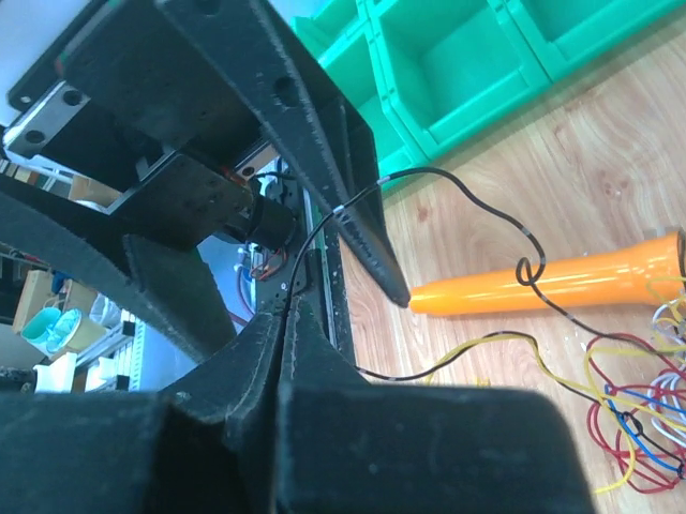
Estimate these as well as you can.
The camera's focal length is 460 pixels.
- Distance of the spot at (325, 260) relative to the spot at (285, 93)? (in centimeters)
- Somewhere around 44cm.
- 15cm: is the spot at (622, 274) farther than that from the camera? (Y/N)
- Y
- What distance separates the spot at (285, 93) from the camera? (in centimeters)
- Estimated at 13cm.
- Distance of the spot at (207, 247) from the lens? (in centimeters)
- Maybe 78cm.
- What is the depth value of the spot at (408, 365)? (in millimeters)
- I'd say 440mm.
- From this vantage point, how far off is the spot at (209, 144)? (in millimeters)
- Maybe 171mm.
